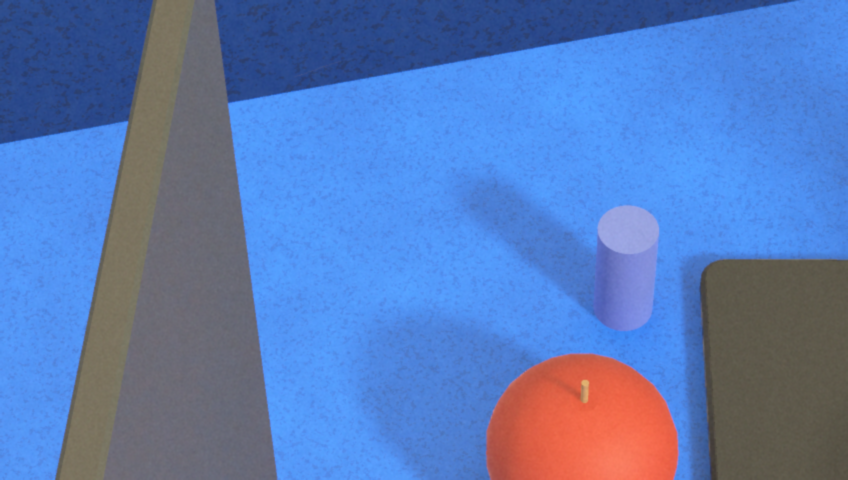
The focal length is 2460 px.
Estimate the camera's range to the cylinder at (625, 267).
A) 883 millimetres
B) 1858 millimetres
A
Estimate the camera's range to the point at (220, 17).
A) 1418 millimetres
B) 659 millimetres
A
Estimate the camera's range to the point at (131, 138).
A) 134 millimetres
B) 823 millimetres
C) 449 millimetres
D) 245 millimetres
C
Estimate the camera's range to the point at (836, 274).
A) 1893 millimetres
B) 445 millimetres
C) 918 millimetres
C
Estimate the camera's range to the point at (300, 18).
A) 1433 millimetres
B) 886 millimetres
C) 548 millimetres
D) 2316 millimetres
A
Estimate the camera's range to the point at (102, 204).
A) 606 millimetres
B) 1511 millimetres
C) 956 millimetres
C
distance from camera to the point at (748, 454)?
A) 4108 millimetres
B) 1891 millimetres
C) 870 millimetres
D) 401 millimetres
C
